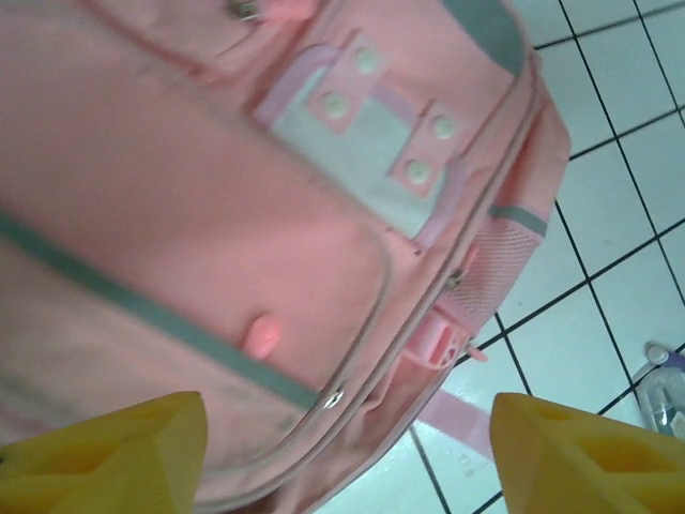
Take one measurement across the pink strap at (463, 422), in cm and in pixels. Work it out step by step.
Actual size ≈ 2.6 cm
Edge pixels: (455, 438), (473, 406)
Size in the image = √((473 − 455)² + (438 − 406)²) = 37 px
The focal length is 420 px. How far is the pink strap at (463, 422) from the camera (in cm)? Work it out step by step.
Depth = focal length × actual size ÷ size in the image = 420 × 2.6 ÷ 37 = 29.5 cm
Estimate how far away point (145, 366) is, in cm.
17.7
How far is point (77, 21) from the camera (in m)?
0.18
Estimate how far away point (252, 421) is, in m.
0.19
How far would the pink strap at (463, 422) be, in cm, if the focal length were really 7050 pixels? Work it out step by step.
Depth = focal length × actual size ÷ size in the image = 7050 × 2.6 ÷ 37 = 495.4 cm
